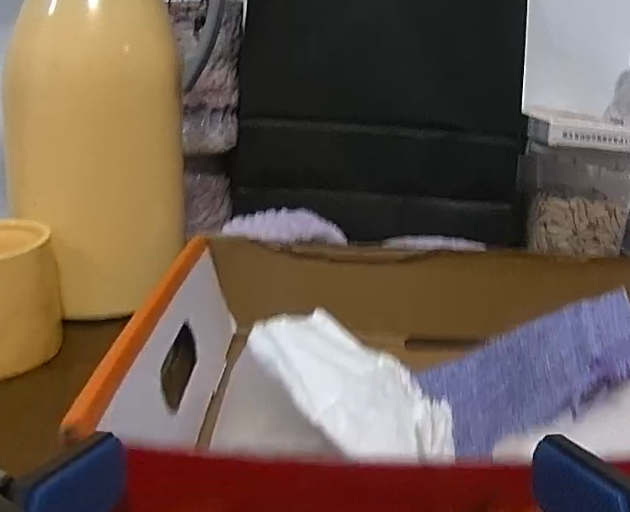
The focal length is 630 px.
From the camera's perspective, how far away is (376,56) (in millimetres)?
541

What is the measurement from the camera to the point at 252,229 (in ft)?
1.48

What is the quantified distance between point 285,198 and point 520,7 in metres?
0.28

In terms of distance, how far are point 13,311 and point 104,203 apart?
0.11m

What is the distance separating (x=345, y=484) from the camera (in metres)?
0.18

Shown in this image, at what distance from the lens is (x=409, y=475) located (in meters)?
0.17

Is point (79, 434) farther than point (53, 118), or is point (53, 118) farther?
point (53, 118)

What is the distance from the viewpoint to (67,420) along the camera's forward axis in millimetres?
183

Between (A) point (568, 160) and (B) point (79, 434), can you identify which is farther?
(A) point (568, 160)

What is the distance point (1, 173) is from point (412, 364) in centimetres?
57.6

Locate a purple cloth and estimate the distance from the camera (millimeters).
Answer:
(541, 375), 258 millimeters

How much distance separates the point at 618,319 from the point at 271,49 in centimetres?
40.3

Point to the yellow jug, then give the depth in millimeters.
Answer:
[92,156], 405 millimeters

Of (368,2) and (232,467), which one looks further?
(368,2)

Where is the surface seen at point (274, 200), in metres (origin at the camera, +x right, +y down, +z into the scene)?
(-0.037, -0.052, 0.582)

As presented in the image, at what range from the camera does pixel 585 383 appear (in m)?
0.22

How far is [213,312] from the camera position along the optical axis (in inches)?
14.77

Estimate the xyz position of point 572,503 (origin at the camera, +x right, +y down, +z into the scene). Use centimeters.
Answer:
(5.2, 5.0, 11.2)

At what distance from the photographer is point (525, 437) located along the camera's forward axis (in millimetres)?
224
